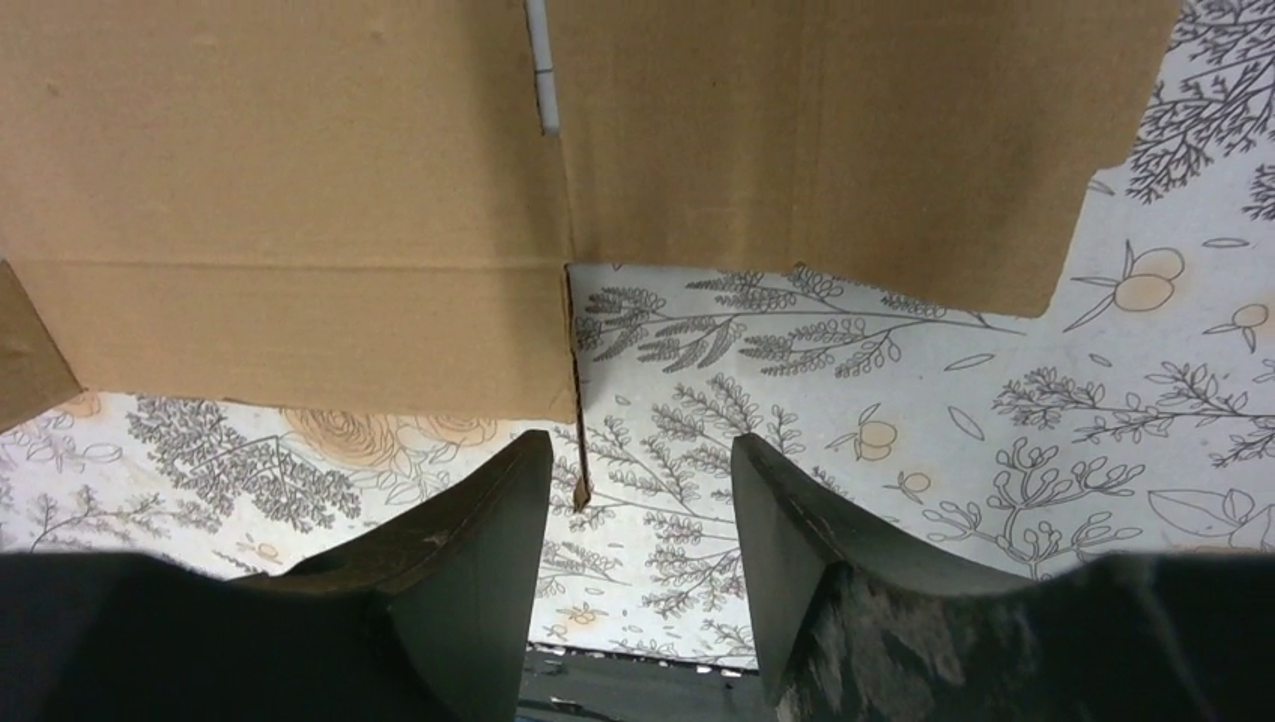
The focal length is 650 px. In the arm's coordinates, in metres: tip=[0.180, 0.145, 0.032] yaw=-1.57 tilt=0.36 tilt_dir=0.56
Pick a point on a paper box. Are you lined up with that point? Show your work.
Paper box: pixel (302, 214)
Where the gripper would land: (663, 376)
Offset right in the image ≈ -0.094 m
Offset up in the image ≈ 0.040 m
Image right, in the arm's axes = (cos(yaw), sin(yaw)) = (cos(-1.57), sin(-1.57)) = (0.001, -1.000)
Image up, in the arm's axes = (-sin(yaw), cos(yaw)) = (1.000, 0.001)
Move = offset right × image right + offset up × image up = -0.094 × (0.001, -1.000) + 0.040 × (1.000, 0.001) = (0.040, 0.094) m
Goal = tip + move = (0.180, 0.145) + (0.040, 0.094) = (0.220, 0.239) m
Distance to move = √(0.040² + 0.094²) = 0.102 m
Lined up (within 0.02 m)? 0.102 ≥ 0.02, so no
